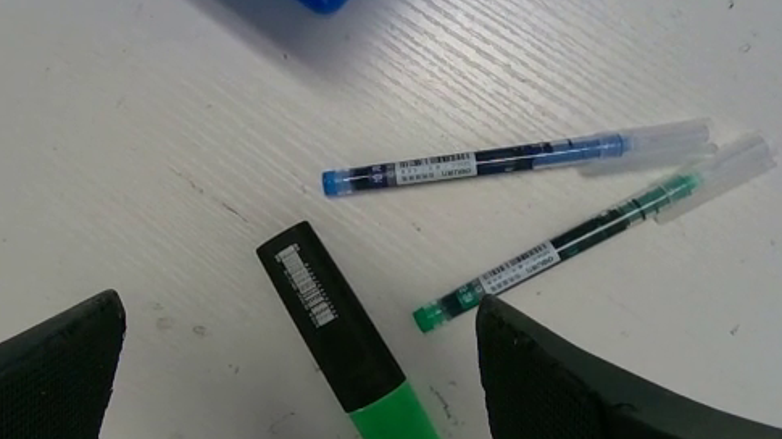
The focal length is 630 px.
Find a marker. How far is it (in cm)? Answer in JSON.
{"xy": [702, 179], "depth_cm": 23.0}
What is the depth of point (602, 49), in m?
0.230
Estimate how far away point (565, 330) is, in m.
0.244
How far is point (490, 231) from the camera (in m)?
0.242
